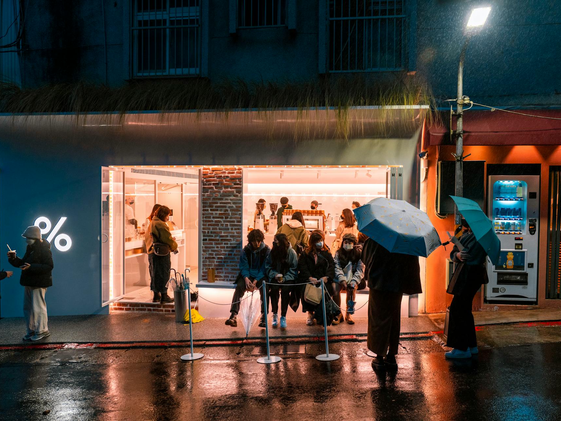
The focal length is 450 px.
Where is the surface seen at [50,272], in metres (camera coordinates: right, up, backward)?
(-4.07, -1.09, -7.92)

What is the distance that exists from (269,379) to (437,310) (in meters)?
4.58

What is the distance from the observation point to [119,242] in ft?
33.3

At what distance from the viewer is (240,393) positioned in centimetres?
540

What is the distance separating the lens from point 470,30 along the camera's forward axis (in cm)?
743

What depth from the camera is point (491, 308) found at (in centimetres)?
921

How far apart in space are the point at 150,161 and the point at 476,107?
693 cm

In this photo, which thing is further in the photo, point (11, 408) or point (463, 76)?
point (463, 76)

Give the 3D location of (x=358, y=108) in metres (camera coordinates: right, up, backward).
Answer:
(1.48, 1.95, -8.60)

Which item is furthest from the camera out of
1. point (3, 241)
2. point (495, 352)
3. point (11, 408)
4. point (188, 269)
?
point (3, 241)

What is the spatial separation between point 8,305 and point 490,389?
31.2 feet

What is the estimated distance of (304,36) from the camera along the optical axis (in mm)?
10004

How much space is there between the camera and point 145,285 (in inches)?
454

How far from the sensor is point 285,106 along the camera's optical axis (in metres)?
8.85

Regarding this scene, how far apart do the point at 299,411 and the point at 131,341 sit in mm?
3950

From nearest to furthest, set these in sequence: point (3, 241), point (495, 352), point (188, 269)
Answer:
point (495, 352) → point (188, 269) → point (3, 241)

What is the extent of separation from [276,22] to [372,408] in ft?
27.8

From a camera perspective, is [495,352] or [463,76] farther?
[463,76]

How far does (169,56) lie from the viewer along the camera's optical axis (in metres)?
10.7

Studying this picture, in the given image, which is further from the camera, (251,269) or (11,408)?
(251,269)

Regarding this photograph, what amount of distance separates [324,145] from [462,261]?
12.4 feet

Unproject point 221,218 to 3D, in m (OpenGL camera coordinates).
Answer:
(-1.25, -0.17, -9.55)

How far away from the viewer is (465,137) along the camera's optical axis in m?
8.54
